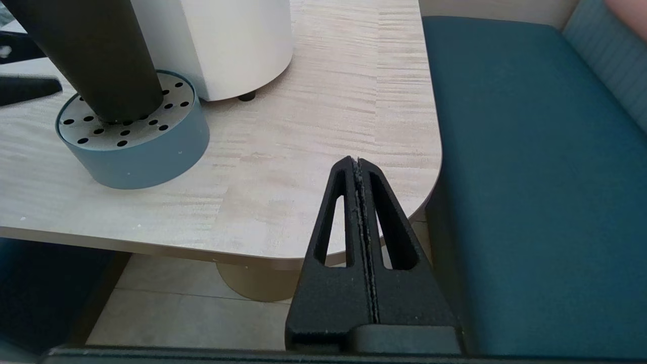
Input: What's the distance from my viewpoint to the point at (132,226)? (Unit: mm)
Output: 273 mm or so.
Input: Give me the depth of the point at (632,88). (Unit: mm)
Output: It's 897 mm away.
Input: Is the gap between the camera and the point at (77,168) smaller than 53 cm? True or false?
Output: True.
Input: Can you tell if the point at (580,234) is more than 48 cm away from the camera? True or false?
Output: True.
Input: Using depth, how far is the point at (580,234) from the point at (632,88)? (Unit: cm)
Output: Around 58.9 cm, point to point.
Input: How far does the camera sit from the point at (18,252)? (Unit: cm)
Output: That's 65.9 cm.
